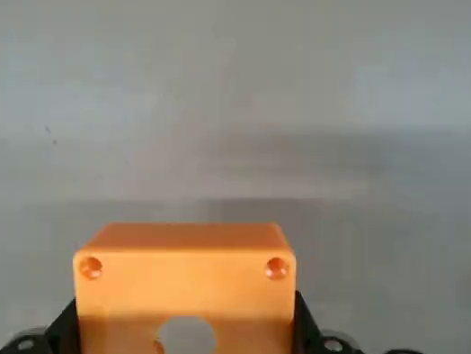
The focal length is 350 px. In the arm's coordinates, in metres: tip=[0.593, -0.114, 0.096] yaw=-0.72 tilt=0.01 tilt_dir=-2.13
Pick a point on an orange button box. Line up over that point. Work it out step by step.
Orange button box: at (128, 283)
Spot straight below the gripper: (201, 236)
Error right in the image: about -0.018 m
Error up in the image: about 0.022 m (as if seen from straight overhead; perspective puts the point's pixel below the landing spot)
Image right, in the arm's axes = (cos(yaw), sin(yaw)) = (cos(-0.72), sin(-0.72)) = (0.752, -0.659)
Image up, in the arm's axes = (-sin(yaw), cos(yaw)) = (0.659, 0.752)
Move = error right * image right + error up * image up = -0.018 * (0.752, -0.659) + 0.022 * (0.659, 0.752) = (0.001, 0.028) m
Goal = tip + move = (0.593, -0.114) + (0.001, 0.028) = (0.594, -0.086) m
Distance to move = sqrt(0.001^2 + 0.028^2) = 0.028 m
Lined up before the move (within 0.02 m)? 0.028 >= 0.02, so no
